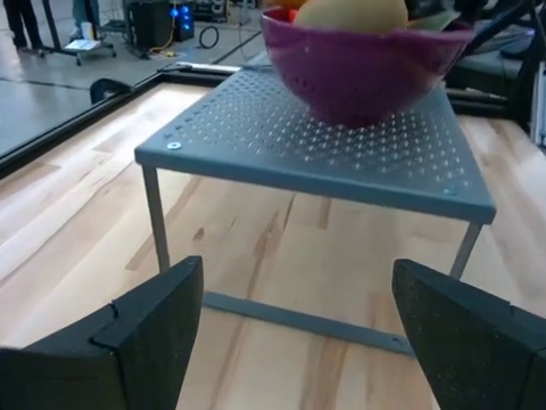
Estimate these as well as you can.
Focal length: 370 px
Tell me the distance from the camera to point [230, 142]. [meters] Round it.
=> 0.26
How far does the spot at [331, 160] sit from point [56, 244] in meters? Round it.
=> 0.30
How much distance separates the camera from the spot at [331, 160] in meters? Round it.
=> 0.25
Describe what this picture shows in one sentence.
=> A robot gripper's two black fingers are in front of a grey perforated metal shelf on a wooden tabletop, with a purple bowl of items on top and equipment in the background.
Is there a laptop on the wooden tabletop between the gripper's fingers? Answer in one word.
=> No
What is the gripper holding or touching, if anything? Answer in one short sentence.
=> The gripper is open and isn't holding anything.
